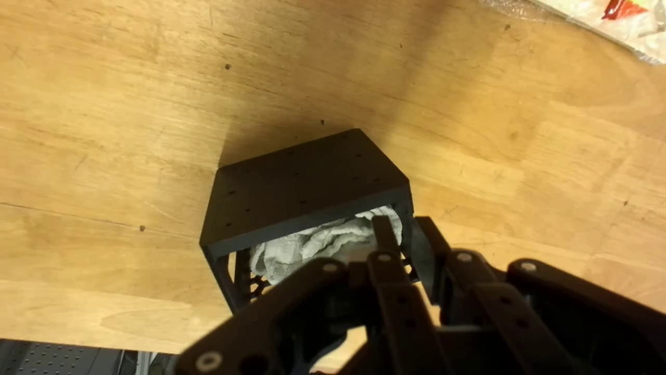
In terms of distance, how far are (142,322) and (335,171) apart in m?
0.279

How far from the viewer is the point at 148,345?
0.410m

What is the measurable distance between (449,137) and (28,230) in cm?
39.7

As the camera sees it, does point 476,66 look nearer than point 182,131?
No

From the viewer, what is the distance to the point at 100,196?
1.107 ft

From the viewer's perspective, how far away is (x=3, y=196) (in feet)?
1.057

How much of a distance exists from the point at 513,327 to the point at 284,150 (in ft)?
0.921

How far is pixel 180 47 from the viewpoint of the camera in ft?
0.991

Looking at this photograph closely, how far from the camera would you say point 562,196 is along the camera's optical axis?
1.431 feet

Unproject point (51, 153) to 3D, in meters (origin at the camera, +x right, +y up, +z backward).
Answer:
(-0.234, 0.030, -0.316)

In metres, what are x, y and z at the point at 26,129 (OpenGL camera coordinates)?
(-0.246, 0.048, -0.305)

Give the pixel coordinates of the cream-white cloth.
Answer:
[312,243]

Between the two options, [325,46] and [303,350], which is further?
[325,46]

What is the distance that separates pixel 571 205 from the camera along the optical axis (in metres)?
0.444

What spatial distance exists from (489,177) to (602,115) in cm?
13.3

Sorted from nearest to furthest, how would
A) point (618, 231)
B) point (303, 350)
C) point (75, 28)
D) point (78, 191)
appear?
point (303, 350) → point (75, 28) → point (78, 191) → point (618, 231)

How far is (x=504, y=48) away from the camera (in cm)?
35.3

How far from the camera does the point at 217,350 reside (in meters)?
0.085
